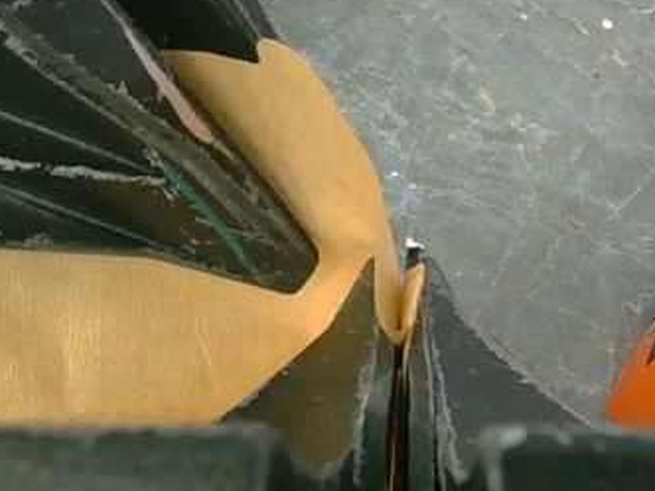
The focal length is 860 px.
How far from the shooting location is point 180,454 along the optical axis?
35mm

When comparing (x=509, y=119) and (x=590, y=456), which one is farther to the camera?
(x=509, y=119)

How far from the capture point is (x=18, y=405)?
158 mm

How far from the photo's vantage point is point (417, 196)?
0.499m

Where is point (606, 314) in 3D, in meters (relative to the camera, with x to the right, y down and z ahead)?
(0.154, 0.038, 0.461)

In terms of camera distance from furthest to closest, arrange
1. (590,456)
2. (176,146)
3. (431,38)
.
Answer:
(431,38), (176,146), (590,456)

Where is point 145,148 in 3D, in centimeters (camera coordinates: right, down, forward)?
(-2.7, -1.5, 13.1)

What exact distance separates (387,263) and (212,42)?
4.9 cm

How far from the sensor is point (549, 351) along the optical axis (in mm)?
456

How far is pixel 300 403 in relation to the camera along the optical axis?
8.6cm

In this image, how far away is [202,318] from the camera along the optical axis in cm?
15.8

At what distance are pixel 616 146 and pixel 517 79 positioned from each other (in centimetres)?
7.5

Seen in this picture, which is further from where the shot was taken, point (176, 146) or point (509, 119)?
point (509, 119)

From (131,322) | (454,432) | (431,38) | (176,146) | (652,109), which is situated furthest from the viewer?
(431,38)

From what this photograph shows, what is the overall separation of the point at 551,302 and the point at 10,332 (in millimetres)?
357

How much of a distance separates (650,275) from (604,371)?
63 mm

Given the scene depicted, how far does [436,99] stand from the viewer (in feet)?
1.722

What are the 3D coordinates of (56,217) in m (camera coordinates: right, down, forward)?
(-0.046, -0.005, 0.151)

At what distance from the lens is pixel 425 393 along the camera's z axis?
0.088 m

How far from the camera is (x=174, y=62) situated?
14.8cm

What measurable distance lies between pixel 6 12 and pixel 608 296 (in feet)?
1.364

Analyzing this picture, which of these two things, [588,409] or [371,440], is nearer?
[371,440]
